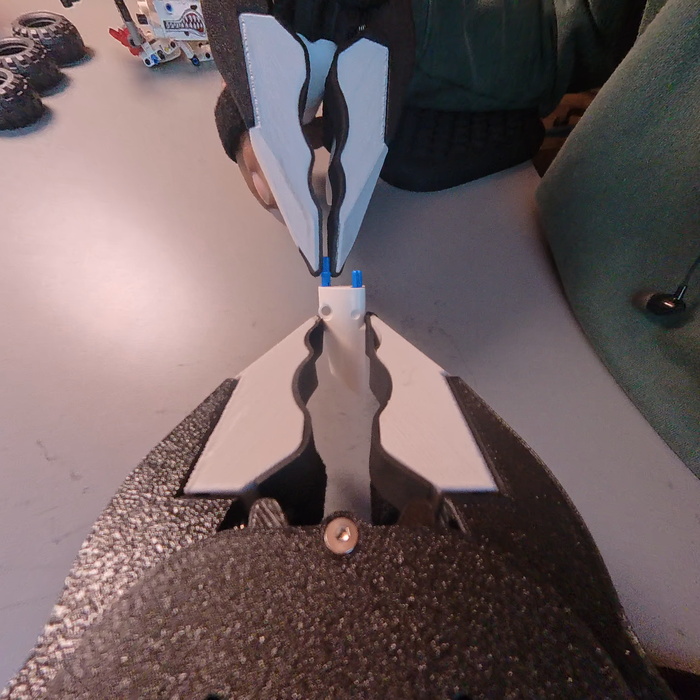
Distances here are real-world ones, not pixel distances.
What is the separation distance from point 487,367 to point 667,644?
0.471 feet

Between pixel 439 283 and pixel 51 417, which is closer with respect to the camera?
pixel 51 417

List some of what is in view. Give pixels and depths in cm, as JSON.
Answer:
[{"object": "white curved lego panel", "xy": [342, 329], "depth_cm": 14.4}, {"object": "partly built white lego model", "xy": [170, 30], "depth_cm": 28.8}]

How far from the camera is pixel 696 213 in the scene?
0.153 m

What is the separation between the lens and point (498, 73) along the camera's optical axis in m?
0.246

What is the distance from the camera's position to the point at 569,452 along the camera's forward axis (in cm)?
16.6

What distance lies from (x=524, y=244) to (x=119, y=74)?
43.8 cm

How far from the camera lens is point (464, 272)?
8.65 inches

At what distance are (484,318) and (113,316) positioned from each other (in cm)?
24.4

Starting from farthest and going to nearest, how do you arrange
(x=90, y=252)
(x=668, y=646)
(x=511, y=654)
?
(x=90, y=252) → (x=668, y=646) → (x=511, y=654)

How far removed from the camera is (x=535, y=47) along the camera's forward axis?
0.781 feet

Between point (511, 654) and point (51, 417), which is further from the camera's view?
point (51, 417)

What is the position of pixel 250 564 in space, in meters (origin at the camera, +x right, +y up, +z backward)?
(-0.016, -0.035, -0.048)

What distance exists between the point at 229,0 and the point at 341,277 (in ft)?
0.441

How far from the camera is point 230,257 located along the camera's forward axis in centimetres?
21.3

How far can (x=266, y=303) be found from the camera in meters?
0.199

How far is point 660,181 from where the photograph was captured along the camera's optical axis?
0.536 feet

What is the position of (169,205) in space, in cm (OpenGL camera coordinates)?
(-14.2, 11.4, -23.2)
